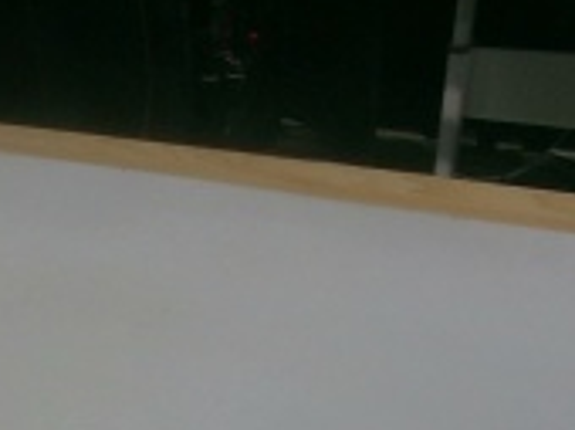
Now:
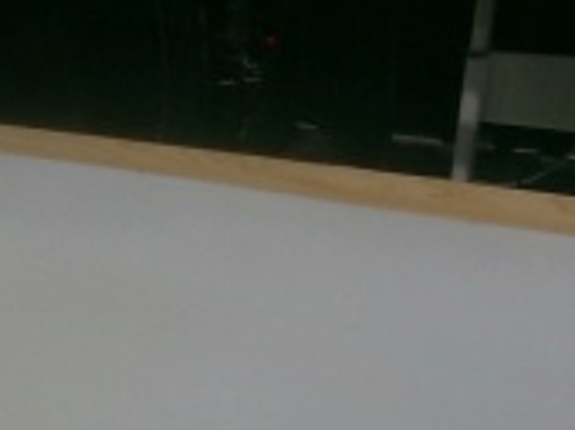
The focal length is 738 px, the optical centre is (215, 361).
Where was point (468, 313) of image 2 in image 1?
[450, 308]
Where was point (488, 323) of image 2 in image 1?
[470, 318]
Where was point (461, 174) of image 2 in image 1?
[444, 170]
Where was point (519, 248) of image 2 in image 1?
[500, 243]
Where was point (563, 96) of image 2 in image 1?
[544, 91]
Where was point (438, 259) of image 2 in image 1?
[420, 254]
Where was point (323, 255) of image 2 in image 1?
[305, 251]
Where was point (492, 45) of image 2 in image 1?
[473, 41]
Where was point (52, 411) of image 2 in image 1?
[34, 410]
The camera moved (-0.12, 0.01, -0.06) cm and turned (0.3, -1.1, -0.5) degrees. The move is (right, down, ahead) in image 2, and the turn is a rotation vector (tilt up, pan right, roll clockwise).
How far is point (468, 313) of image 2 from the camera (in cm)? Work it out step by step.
Same point in image 1: (450, 308)
Lens distortion: small
Corrected for the turn = (450, 308) rotated by (-0.3, 1.1, 0.5) degrees = (466, 314)
Disparity in x = 466 − 468 = -2 px, too small to triangulate
Depth ≈ 30.9 cm
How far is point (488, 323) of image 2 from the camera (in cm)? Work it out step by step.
Same point in image 1: (470, 318)
Lens distortion: small
Corrected for the turn = (470, 318) rotated by (-0.3, 1.1, 0.5) degrees = (486, 324)
Disparity in x = 486 − 488 = -2 px, too small to triangulate
Depth ≈ 30.2 cm
